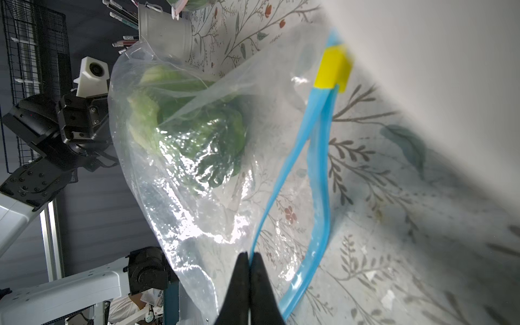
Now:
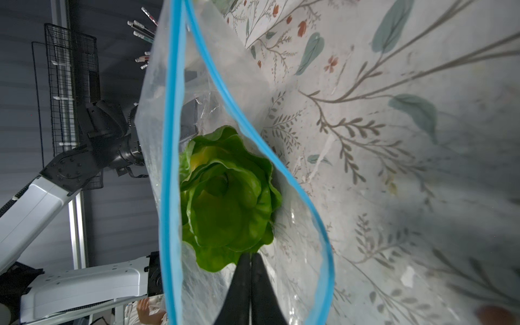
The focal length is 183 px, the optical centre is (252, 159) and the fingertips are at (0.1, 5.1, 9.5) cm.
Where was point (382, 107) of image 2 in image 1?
[373, 134]
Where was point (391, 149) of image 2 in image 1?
[379, 177]
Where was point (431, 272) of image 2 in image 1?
[410, 298]
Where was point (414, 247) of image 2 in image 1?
[395, 273]
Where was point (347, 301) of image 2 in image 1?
[329, 313]
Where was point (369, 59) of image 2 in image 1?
[363, 83]
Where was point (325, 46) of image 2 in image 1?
[318, 61]
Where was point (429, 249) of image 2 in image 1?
[409, 278]
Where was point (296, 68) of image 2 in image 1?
[288, 77]
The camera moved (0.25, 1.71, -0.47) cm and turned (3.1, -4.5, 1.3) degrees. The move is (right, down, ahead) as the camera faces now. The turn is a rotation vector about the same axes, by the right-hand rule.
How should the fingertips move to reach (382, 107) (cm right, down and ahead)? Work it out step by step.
Match in image 1: (373, 134)
Lens distortion: small
With the camera's turn undone = (373, 134) rotated by (-3.1, 4.5, -1.3) degrees = (393, 140)
Shift in y = 140 - 107 = 33 px
Pixels from centre = 140 - 159 = -19 px
Depth = (focal length * move down - pixels from centre * move ahead) / shift = (183 * 1.71 - (-19) * (-0.47)) / 33 = (312.93 - 8.93) / 33 = 304 / 33 = 9.2 cm
Right of the camera ~ 6.6 cm
Down from the camera ~ -2.4 cm
From the fingertips = (right, down, depth) - fingertips = (6.6, -2.4, 9.2) - (0.1, 5.1, 9.5) = (6.5, -7.5, -0.3) cm
Between the fingers? no
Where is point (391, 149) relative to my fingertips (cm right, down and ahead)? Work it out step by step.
Match in image 1: (379, 177)
Lens distortion: small
With the camera's turn undone = (379, 177) rotated by (-3.1, 4.5, -1.3) degrees = (403, 185)
Shift in y = 185 - 149 = 36 px
Pixels from centre = 185 - 159 = 26 px
Depth = (focal length * move down - pixels from centre * move ahead) / shift = (183 * 1.71 - 26 * (-0.47)) / 36 = (312.93 - (-12.22)) / 36 = 325.15 / 36 = 9.0 cm
Right of the camera = (x - centre x) * depth / focal length = (391 - 252) * 9.0 / 183 = 6.8 cm
Down from the camera = (y - centre y) * depth / focal length = (149 - 159) * 9.0 / 183 = -0.5 cm
From the fingertips = (right, down, depth) - fingertips = (6.8, -0.5, 9.0) - (0.1, 5.1, 9.5) = (6.7, -5.6, -0.5) cm
Between the fingers? no
